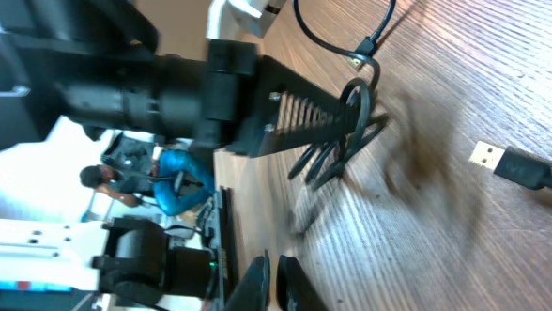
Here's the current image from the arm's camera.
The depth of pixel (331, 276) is 263 mm.
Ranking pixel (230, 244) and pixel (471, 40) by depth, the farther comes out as pixel (230, 244).
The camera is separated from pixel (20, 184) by 2764 mm.
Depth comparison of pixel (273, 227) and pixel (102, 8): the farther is pixel (273, 227).
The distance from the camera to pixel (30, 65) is 185 mm.
